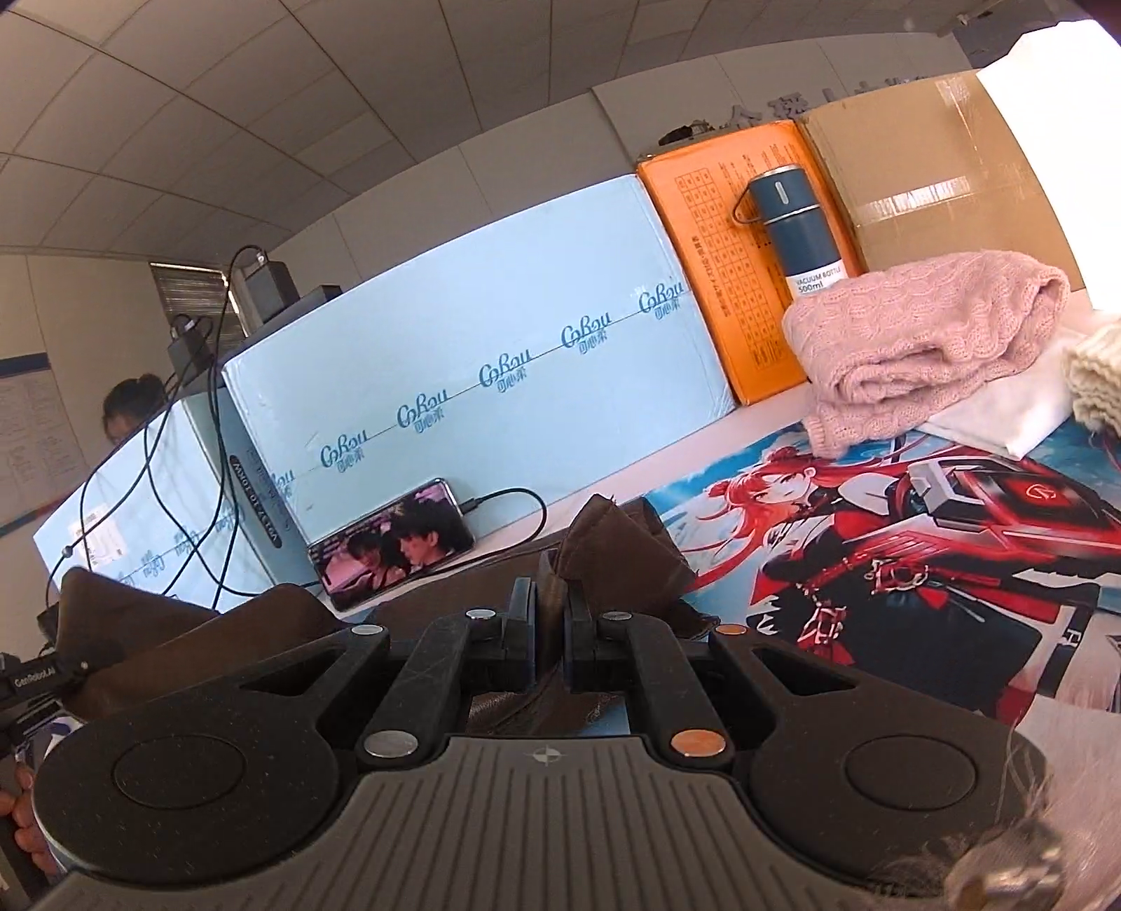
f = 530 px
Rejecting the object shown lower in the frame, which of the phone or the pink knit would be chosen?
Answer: the pink knit
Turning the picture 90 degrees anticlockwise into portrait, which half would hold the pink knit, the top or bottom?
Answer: top
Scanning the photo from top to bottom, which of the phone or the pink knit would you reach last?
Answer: the phone
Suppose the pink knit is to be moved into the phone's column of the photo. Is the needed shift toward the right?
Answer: no
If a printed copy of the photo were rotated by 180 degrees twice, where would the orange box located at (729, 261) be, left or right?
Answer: right
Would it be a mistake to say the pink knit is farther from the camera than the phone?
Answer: yes
